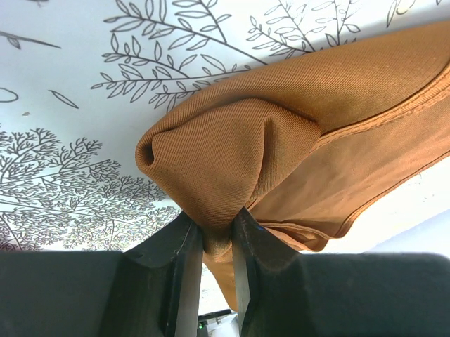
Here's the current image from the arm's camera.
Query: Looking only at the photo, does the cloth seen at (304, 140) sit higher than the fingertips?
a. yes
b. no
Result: a
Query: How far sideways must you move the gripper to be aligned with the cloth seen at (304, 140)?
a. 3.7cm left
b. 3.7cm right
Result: b
